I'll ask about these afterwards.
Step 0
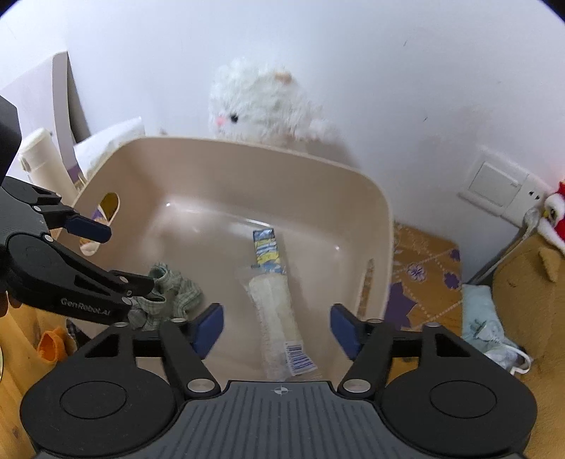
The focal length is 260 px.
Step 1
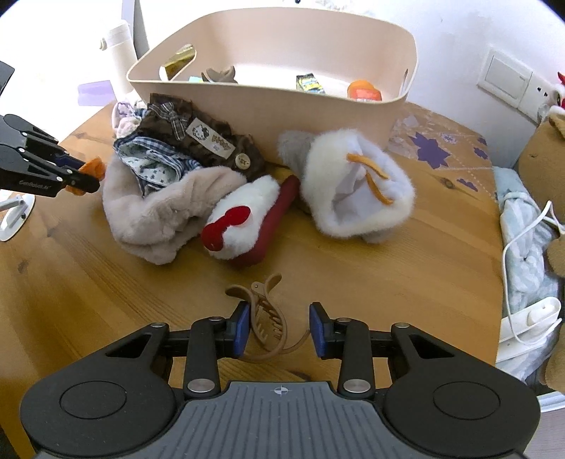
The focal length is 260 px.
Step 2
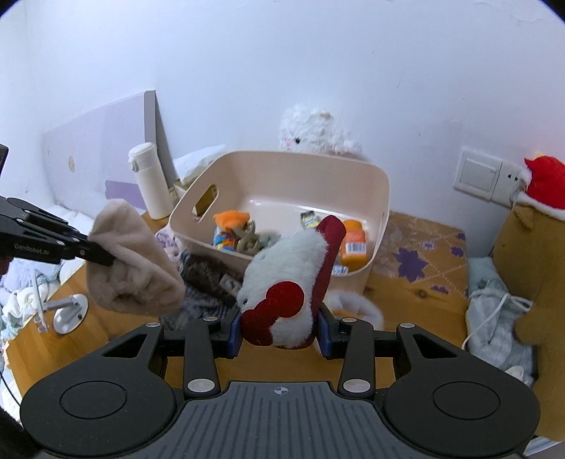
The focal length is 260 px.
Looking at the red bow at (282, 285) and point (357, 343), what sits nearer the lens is point (357, 343).
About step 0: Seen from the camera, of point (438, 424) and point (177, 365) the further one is point (177, 365).
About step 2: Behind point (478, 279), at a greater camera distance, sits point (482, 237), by 6.2 cm.
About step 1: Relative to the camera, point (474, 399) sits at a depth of 4.2 cm.
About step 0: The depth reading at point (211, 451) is 3.7 cm.
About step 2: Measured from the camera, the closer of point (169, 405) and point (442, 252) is point (169, 405).
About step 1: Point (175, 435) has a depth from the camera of 3.9 cm.
